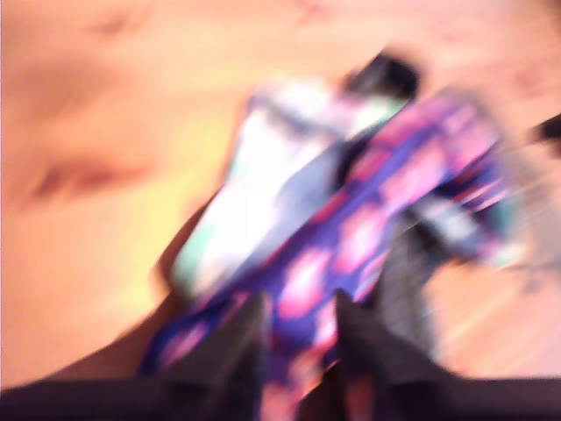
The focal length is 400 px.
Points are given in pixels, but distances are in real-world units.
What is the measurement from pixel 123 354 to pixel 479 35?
0.43 m

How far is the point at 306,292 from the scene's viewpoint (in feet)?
0.51

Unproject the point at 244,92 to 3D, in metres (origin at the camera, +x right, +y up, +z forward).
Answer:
(-0.028, 0.077, 0.243)

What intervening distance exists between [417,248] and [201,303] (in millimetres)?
152

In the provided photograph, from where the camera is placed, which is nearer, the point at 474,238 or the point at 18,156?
the point at 18,156

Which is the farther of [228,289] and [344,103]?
[344,103]

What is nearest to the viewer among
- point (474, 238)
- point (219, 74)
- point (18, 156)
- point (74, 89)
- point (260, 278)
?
point (260, 278)

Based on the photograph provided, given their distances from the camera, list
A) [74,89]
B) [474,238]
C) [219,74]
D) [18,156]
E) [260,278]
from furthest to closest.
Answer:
[474,238], [219,74], [74,89], [18,156], [260,278]

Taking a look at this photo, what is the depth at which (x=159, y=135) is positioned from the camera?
0.21 metres

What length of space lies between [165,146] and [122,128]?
0.071 ft

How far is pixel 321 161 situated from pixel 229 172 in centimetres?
5.3

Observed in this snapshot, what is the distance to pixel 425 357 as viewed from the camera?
0.287ft

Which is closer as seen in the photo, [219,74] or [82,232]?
[82,232]

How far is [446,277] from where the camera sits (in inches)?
10.71

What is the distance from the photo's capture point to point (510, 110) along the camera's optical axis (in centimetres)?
38.9

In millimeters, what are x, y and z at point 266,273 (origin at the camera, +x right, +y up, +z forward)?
(-9, -21, 149)

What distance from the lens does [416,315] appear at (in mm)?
211

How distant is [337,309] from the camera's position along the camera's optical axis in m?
0.12

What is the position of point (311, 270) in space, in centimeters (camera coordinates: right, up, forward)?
(0.8, -2.0, 15.3)

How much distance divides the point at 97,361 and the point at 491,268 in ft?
0.87

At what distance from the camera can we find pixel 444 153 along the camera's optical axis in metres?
0.18

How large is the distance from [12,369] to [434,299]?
228 mm

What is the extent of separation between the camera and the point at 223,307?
0.479ft
